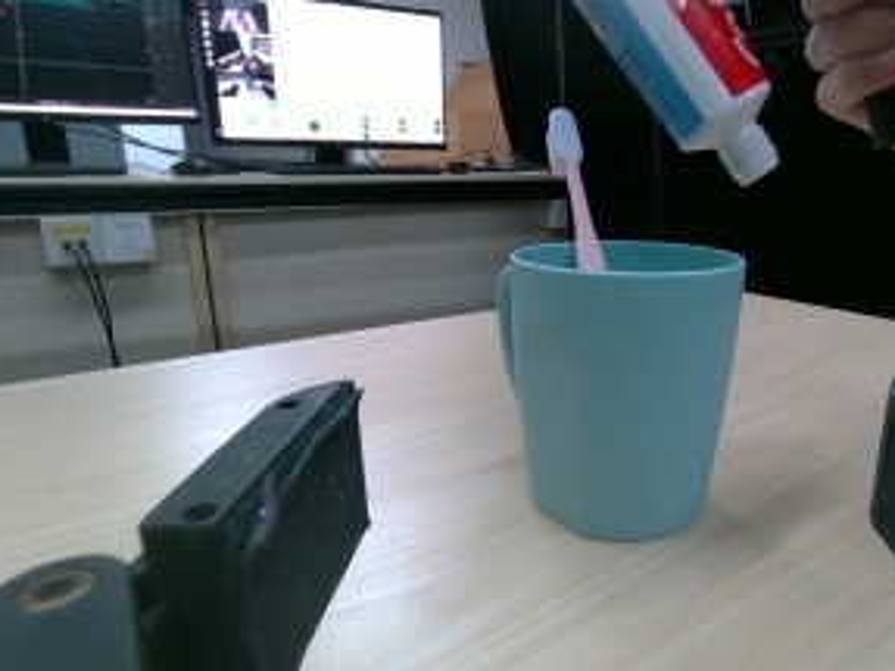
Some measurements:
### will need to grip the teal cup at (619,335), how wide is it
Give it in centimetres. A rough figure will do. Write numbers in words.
Eight centimetres.

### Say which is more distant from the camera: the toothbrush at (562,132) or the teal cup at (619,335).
The toothbrush.

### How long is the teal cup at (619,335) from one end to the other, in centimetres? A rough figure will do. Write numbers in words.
Twelve centimetres.

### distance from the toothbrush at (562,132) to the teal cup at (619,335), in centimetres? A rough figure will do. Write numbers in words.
Thirteen centimetres.

